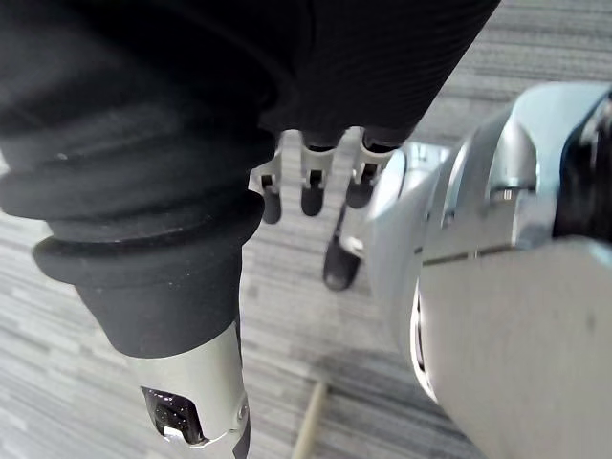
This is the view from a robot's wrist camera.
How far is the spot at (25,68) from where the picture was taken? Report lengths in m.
0.033 metres
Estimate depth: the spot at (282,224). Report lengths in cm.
63.5 centimetres
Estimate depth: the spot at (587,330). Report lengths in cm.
8.5 centimetres
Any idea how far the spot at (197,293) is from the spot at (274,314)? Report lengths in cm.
60.6 centimetres
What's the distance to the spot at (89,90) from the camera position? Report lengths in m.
0.037 metres
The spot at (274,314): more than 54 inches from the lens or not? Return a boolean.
false
